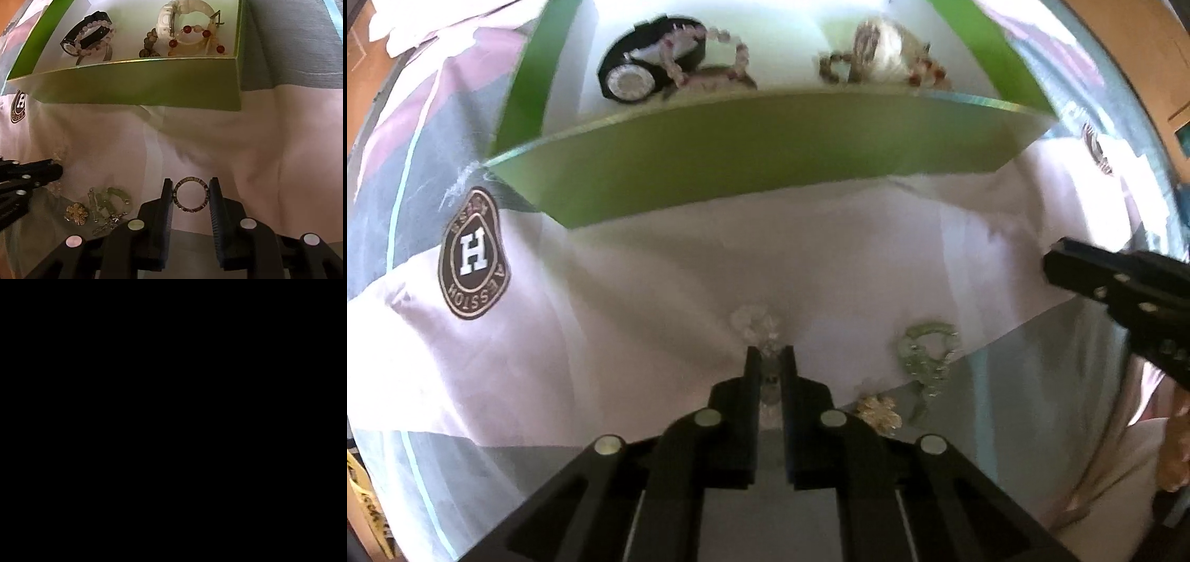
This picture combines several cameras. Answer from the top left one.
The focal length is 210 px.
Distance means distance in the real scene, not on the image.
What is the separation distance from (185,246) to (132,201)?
0.060 m

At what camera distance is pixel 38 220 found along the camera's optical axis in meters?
0.210

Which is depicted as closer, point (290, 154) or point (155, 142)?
point (290, 154)

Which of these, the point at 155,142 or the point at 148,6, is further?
the point at 148,6

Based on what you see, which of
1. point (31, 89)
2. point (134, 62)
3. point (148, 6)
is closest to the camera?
point (134, 62)

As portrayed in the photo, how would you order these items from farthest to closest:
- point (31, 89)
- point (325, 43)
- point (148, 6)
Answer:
point (148, 6)
point (31, 89)
point (325, 43)

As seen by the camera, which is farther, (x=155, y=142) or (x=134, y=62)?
(x=155, y=142)

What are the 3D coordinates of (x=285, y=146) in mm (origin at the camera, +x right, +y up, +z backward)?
(89, -6, -148)

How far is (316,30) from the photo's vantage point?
16.3cm

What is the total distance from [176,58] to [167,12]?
0.321ft

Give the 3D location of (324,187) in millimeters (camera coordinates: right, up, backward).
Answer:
(117, -39, -127)

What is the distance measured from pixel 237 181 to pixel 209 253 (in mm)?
62

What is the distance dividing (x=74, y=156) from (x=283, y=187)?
0.674ft

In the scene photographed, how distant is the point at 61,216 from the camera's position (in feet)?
0.653

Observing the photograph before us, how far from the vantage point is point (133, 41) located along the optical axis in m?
0.235

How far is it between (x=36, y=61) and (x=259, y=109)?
0.294m

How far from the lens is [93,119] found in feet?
0.715

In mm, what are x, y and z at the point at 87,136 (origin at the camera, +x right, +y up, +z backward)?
(-92, 2, -215)

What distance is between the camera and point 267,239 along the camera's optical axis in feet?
0.222

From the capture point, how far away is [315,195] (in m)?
0.129

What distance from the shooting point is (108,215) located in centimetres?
18.1

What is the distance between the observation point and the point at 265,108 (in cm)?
16.1

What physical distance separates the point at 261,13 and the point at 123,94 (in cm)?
17.7
